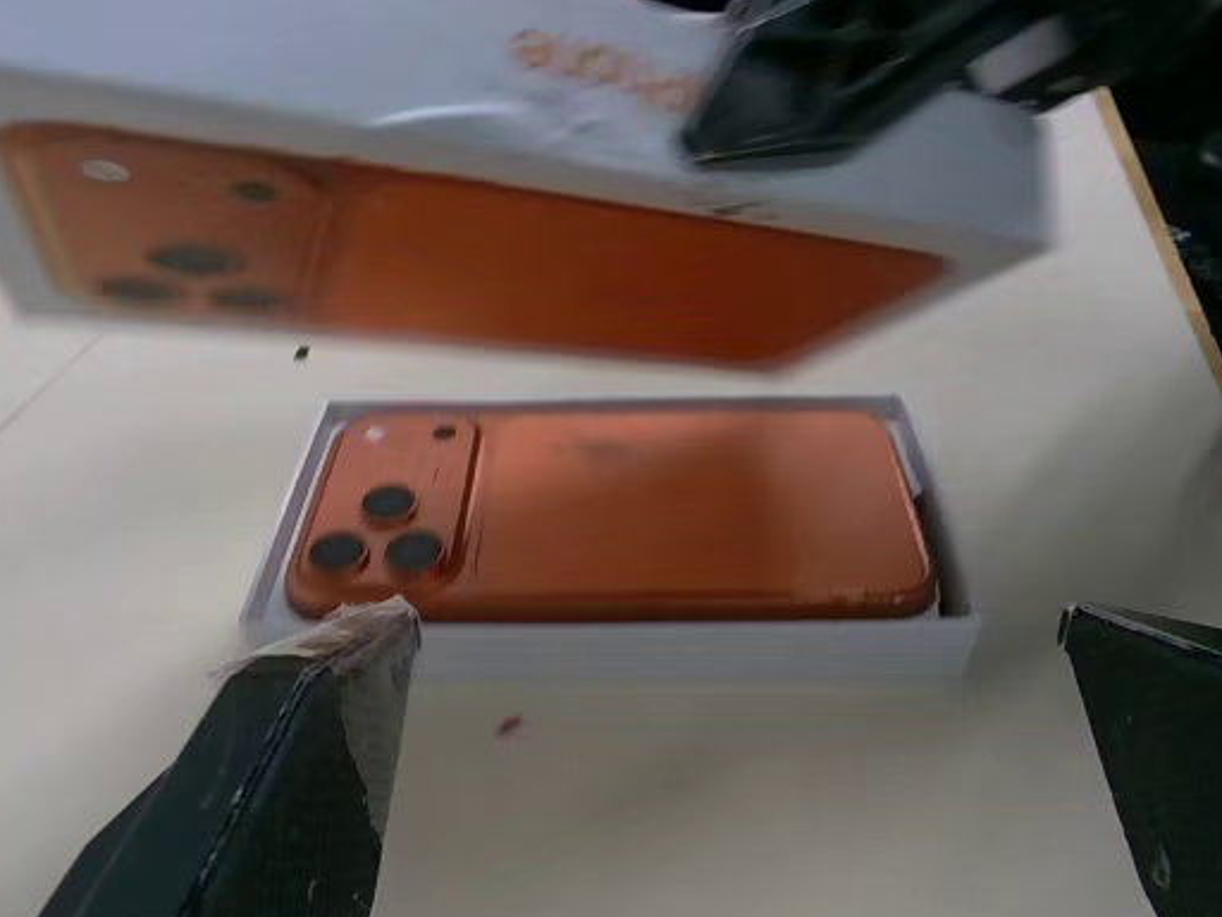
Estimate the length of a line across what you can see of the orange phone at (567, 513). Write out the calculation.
Real size ~ 16.1 cm
Endpoints: (309, 513), (915, 513)
Size in the image = 915 - 309 = 606 px
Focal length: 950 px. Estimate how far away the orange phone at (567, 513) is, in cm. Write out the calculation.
Depth = focal length * real size / size in the image = 950 * 16.1 / 606 = 25.2 cm
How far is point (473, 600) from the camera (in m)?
0.228
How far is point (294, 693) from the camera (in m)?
0.073
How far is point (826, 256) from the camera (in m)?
0.189
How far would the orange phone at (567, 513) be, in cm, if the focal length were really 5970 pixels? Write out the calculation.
Depth = focal length * real size / size in the image = 5970 * 16.1 / 606 = 158.6 cm
